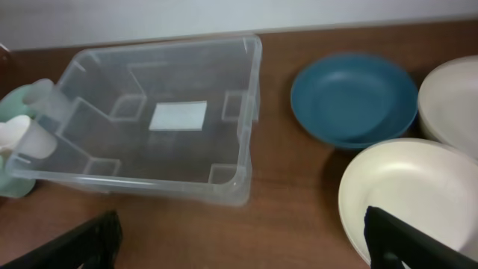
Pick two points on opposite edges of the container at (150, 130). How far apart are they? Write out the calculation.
Actual size ≈ 28.6 cm
Edge pixels: (127, 192), (142, 44)
Size in the image = √((142 − 127)² + (192 − 44)²) = 149 px
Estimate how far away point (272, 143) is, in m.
0.454
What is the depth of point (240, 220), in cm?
39.3
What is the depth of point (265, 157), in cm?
44.2
